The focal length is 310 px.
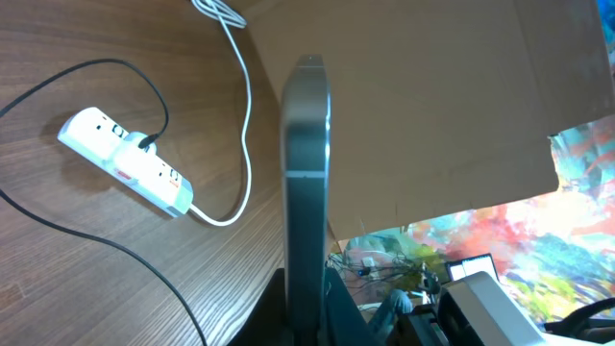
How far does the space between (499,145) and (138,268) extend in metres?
0.865

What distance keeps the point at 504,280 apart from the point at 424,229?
0.700 m

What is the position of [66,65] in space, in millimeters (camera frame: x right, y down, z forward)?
(-336, -150, 429)

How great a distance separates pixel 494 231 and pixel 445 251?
1.211 ft

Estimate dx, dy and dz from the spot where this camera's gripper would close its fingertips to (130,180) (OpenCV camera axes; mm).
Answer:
(-241, -25, 325)

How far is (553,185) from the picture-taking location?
81.6cm

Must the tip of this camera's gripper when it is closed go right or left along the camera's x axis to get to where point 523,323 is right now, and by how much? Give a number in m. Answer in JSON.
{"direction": "right", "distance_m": 0.091}

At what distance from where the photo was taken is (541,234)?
7.002 feet

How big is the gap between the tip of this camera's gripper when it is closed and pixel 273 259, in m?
0.657

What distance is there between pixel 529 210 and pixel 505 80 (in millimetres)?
1742

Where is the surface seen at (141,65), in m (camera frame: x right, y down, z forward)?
(-0.293, -0.190, 0.544)

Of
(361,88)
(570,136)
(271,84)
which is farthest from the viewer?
(570,136)

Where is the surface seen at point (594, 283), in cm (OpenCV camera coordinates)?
(199.3, 75.9, 214.9)

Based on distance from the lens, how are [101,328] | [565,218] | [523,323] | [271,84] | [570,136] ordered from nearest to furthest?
[523,323] → [101,328] → [271,84] → [570,136] → [565,218]

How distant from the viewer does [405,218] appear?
951mm

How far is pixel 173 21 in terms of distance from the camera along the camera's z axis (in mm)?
646

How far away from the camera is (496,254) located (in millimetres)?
2257

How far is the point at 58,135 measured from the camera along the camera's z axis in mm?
392

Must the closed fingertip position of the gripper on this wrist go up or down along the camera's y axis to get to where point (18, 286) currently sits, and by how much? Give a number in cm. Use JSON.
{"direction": "down", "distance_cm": 8.5}

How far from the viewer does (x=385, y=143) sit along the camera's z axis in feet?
2.925

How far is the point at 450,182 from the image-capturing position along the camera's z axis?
2.886ft

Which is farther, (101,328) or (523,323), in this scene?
(101,328)

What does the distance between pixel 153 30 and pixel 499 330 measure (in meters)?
0.685

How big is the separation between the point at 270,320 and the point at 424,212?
36.95 inches

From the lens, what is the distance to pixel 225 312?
55.8cm

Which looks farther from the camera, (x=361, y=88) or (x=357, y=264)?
(x=357, y=264)

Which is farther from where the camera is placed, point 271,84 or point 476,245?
point 476,245
